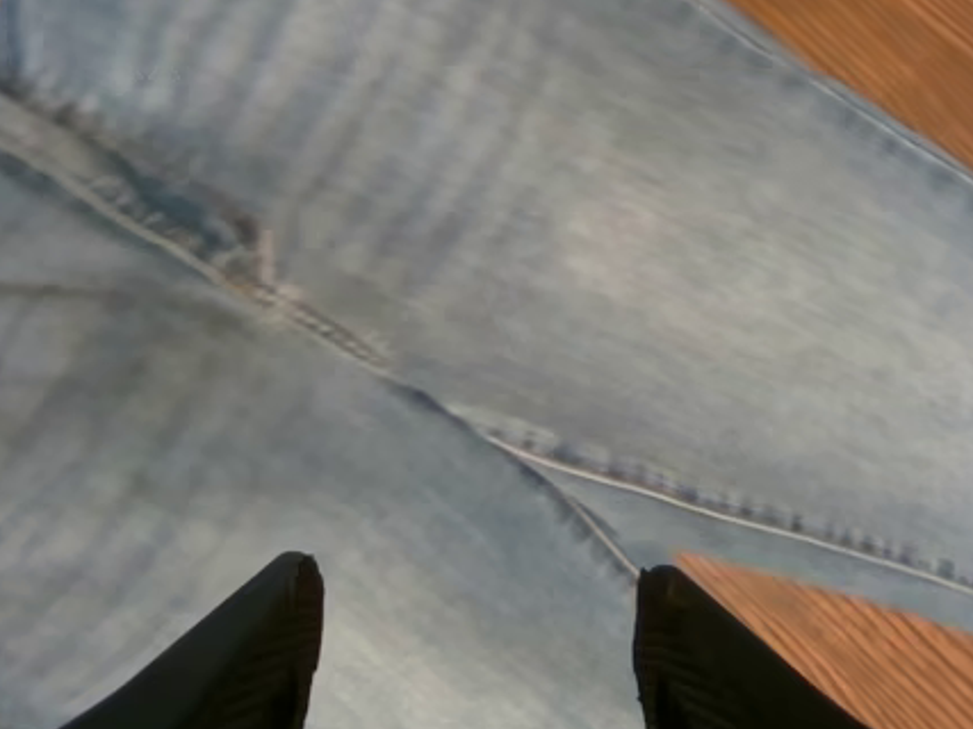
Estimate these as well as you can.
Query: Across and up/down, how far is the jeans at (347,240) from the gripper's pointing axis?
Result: The gripper should go 57 mm to the left and 31 mm down.
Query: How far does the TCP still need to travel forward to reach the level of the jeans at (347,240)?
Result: Still 227 mm.
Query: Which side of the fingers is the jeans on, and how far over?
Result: I'd say 57 mm to the left.
